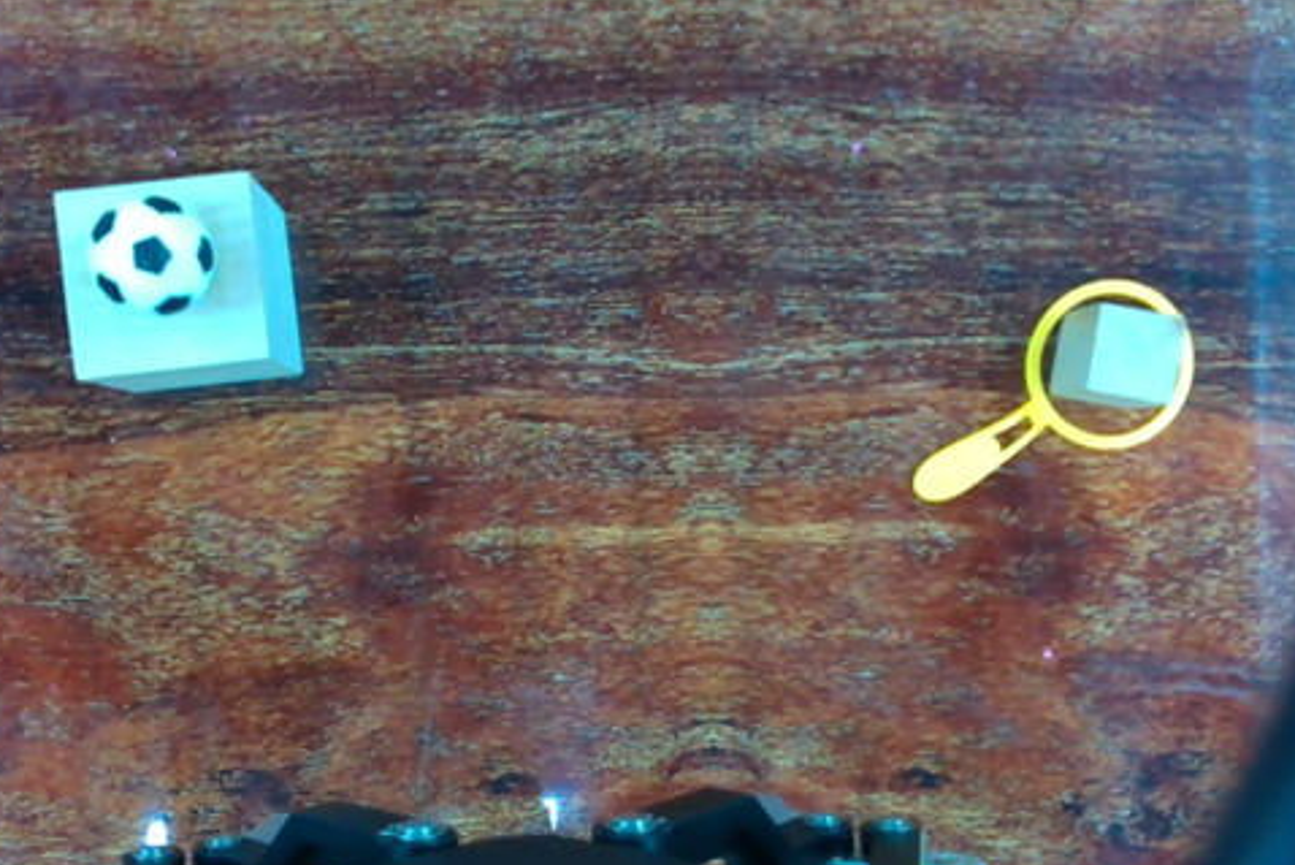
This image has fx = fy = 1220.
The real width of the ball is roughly 3.3 centimeters.
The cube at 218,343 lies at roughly 38.2 centimeters from the camera.
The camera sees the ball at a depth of 35.0 centimeters.
